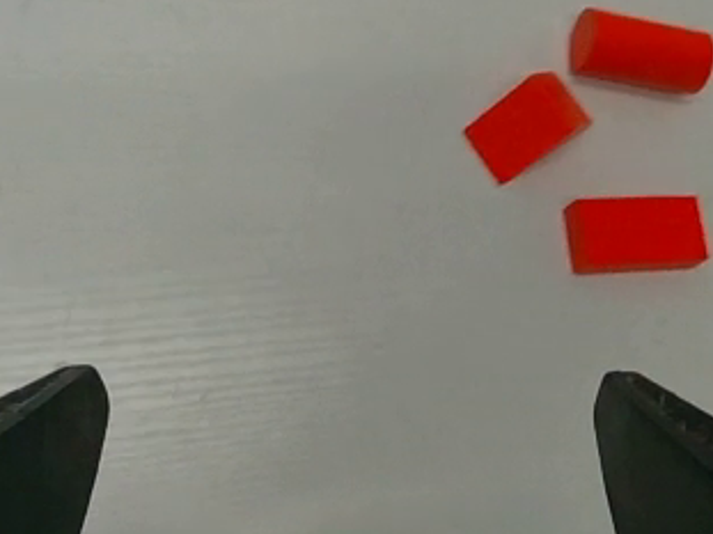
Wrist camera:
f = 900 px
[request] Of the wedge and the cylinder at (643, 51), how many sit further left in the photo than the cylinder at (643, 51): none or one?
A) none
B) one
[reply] B
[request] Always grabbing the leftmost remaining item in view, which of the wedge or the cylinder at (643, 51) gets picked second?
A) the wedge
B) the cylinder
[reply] B
